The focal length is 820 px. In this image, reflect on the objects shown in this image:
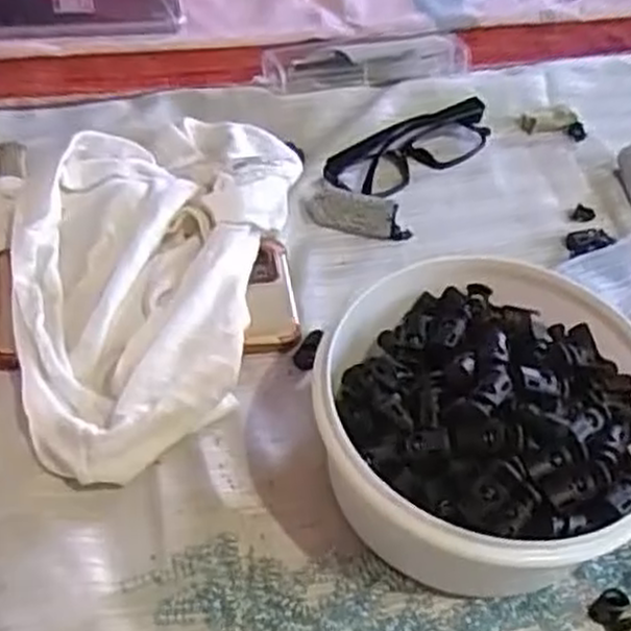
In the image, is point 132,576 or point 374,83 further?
point 374,83

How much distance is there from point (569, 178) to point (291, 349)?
26.0 centimetres

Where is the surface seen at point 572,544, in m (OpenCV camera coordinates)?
(0.100, 0.089, 0.311)

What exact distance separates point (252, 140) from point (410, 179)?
115 millimetres

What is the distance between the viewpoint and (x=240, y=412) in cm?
43.1

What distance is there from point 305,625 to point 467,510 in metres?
0.096

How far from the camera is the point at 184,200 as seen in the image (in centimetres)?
48.2

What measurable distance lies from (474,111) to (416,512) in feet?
1.208

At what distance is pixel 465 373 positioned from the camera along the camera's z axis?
36.5 cm

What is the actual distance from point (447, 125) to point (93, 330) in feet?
1.008

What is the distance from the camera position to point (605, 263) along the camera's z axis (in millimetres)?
476

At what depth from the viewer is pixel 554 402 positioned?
1.163 ft

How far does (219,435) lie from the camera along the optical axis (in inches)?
16.61

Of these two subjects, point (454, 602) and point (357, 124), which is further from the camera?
point (357, 124)

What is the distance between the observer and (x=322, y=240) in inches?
20.85

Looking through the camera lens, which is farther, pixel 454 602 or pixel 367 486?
pixel 454 602

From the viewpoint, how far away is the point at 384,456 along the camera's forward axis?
13.99 inches

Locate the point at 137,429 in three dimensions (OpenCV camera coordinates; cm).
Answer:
(-8.4, 5.4, 38.9)

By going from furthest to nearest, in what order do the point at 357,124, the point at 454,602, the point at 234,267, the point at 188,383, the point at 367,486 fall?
the point at 357,124, the point at 234,267, the point at 188,383, the point at 454,602, the point at 367,486

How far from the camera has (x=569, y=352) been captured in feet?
1.242

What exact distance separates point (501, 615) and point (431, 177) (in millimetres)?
313

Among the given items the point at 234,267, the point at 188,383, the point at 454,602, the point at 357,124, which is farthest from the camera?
the point at 357,124

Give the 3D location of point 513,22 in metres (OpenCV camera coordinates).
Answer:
(0.178, -0.261, 0.745)
